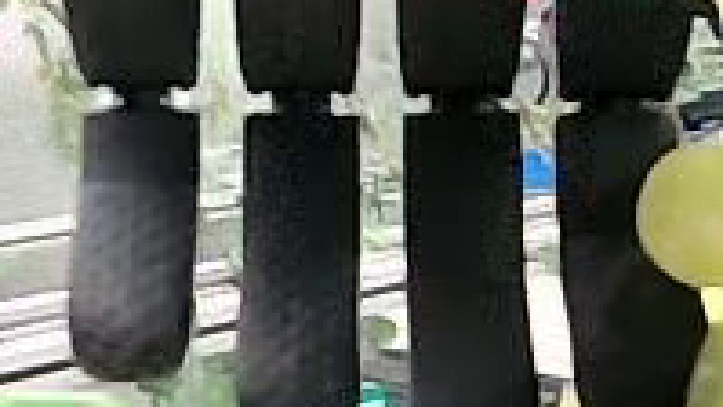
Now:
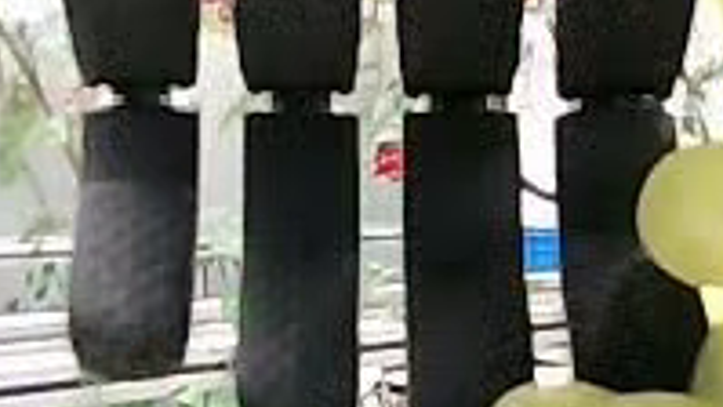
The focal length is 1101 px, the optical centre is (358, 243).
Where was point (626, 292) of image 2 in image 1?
on the gripper
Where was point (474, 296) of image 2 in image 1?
moved
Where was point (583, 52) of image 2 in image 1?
on the gripper
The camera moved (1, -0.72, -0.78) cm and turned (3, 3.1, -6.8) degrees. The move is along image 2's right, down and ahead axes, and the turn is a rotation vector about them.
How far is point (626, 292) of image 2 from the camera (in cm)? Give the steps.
In image 1: it moves with the camera, so can't triangulate
Depth by eye ~ 12.3 cm
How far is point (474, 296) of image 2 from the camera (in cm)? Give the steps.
In image 1: it moved, so can't triangulate
Depth by eye ~ 14.1 cm
